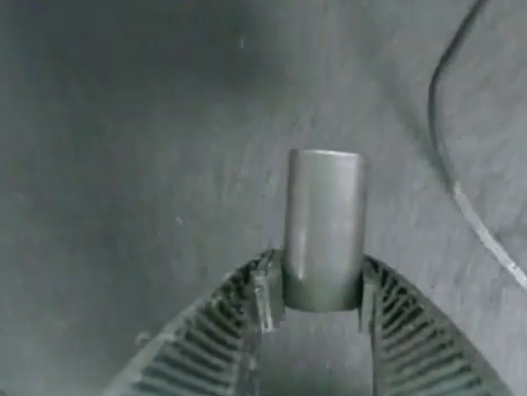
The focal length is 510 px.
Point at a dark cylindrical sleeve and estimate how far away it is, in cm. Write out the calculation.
Pixel: (324, 222)
Endpoints: (319, 312), (329, 150)
Size in pixels = √((329 − 319)² + (312 − 150)²) = 162 px
Real size ≈ 3.8 cm
Depth = focal length × real size / size in pixels = 510 × 3.8 / 162 = 12.0 cm
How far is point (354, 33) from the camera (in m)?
0.19
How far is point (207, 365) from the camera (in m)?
0.09
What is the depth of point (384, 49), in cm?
18.8
